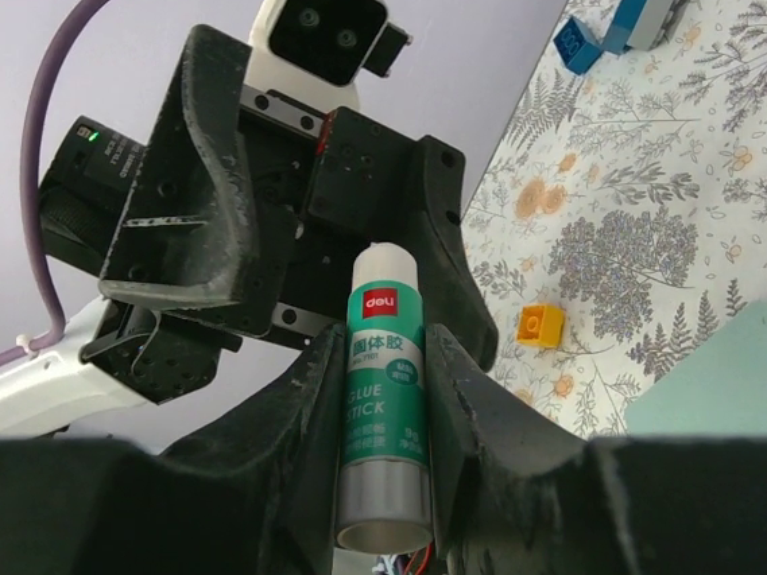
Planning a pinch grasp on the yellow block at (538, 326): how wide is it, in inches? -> 1.5 inches.
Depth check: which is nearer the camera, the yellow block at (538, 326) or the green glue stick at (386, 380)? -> The green glue stick.
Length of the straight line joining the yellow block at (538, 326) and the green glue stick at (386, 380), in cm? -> 37.6 centimetres.
